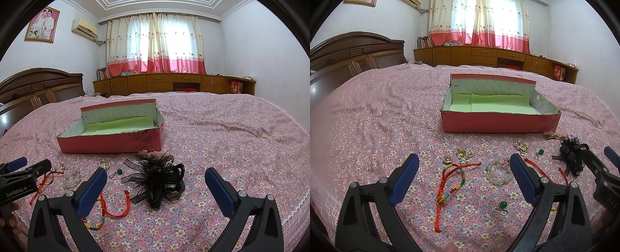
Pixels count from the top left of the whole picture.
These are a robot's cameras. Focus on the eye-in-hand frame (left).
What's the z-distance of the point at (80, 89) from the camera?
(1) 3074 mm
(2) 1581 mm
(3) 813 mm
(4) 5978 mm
2

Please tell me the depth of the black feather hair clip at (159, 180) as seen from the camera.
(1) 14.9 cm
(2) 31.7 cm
1

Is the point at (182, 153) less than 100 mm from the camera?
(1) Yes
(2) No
2

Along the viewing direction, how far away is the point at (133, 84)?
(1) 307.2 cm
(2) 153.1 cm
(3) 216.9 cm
3

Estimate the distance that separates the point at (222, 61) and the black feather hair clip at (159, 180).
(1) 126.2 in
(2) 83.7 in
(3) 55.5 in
1

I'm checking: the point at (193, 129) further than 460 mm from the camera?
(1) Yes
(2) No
2

